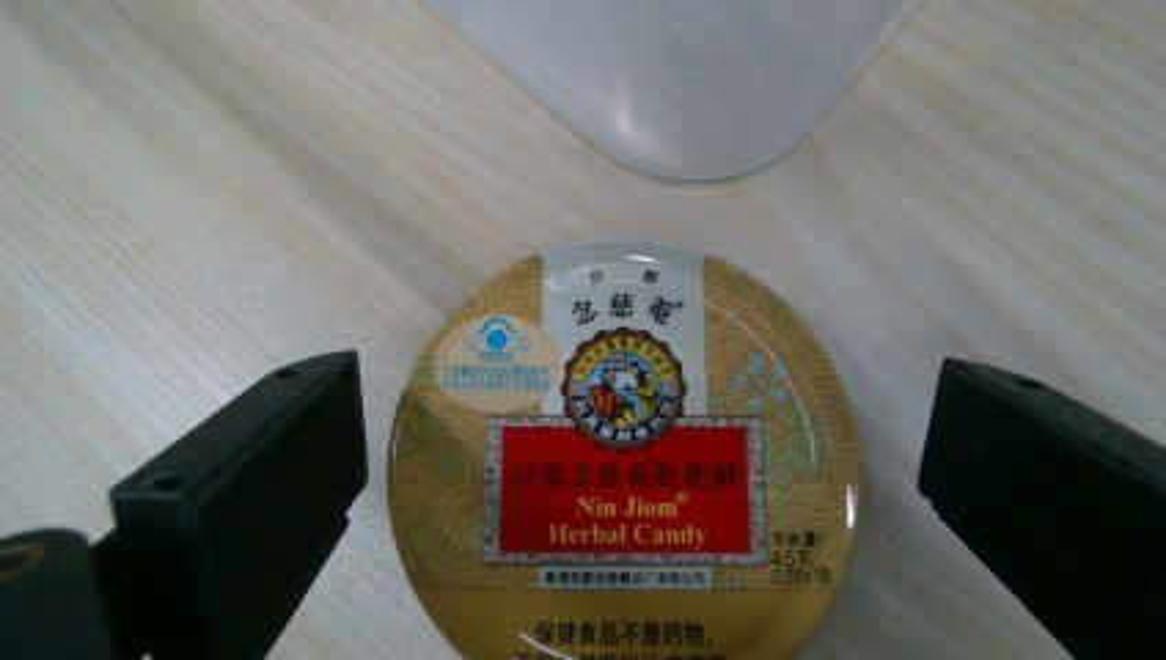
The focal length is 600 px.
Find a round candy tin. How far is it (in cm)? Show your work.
Pixel: (625, 466)
Edges: (391, 451), (859, 451)
Apparent size = 859 - 391 = 468 px
Real size ≈ 6.9 cm
Depth = focal length · real size / apparent size = 600 · 6.9 / 468 = 8.8 cm
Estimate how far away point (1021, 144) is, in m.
0.120
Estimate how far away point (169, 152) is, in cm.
12.3
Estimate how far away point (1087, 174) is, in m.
0.119
